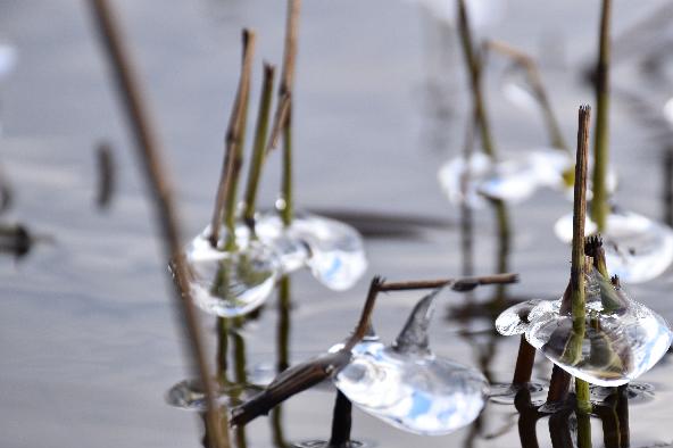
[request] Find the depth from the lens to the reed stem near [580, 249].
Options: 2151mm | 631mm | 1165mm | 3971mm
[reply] 631mm
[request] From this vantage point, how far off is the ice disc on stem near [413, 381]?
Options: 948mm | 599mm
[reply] 599mm
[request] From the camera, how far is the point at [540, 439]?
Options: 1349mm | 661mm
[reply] 661mm
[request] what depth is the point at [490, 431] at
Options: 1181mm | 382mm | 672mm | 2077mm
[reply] 672mm
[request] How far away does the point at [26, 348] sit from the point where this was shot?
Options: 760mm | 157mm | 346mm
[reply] 760mm
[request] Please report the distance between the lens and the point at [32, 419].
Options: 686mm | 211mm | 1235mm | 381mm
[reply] 686mm
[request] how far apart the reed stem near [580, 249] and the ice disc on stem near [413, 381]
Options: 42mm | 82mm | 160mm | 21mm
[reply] 82mm
